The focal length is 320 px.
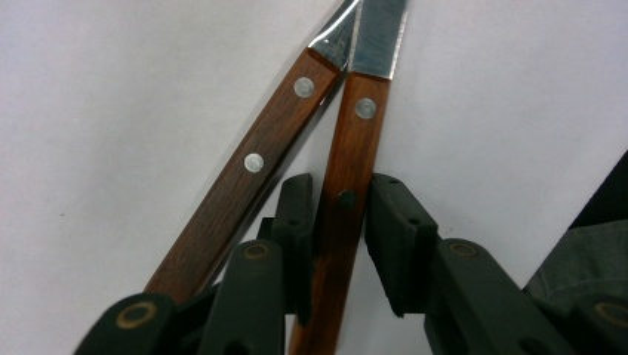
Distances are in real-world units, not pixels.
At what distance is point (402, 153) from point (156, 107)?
8.2 cm

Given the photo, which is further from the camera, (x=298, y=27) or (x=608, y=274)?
(x=608, y=274)

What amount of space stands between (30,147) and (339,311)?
114 millimetres

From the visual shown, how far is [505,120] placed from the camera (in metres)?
0.104

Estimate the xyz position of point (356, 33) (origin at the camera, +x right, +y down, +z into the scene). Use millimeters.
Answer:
(13, -44, 98)

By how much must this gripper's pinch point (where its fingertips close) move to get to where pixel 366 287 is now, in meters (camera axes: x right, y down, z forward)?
(0.009, 0.031, 0.000)

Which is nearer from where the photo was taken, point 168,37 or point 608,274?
point 168,37

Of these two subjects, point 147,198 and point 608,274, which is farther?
point 608,274

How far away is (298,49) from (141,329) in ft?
0.279

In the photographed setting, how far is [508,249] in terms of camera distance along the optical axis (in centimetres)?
11.1

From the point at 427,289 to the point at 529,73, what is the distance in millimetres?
79

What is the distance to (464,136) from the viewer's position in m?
0.105

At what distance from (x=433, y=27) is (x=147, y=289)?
117 millimetres

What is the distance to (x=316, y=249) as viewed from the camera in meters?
0.092

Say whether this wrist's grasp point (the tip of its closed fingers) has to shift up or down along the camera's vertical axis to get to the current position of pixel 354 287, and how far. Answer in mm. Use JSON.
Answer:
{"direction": "down", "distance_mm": 31}

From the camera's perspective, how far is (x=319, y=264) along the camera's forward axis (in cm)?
9.2

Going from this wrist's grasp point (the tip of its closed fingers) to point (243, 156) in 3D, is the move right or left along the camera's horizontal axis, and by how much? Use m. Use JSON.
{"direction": "left", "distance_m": 0.031}

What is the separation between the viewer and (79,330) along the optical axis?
11.6 cm

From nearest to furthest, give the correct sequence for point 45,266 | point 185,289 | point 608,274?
1. point 185,289
2. point 45,266
3. point 608,274

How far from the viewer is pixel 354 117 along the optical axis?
0.303 feet

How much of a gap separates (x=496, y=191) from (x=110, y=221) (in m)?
0.132

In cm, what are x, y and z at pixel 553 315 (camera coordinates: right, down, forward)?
(4.4, 2.5, 5.8)

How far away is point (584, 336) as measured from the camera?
5.2 centimetres

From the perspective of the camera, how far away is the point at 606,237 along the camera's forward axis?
0.169 meters

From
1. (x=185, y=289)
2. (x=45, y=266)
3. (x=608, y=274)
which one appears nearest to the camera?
(x=185, y=289)

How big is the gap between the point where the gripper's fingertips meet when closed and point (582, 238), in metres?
0.149

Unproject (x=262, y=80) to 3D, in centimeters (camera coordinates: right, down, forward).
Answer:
(-1.6, -3.1, 10.3)
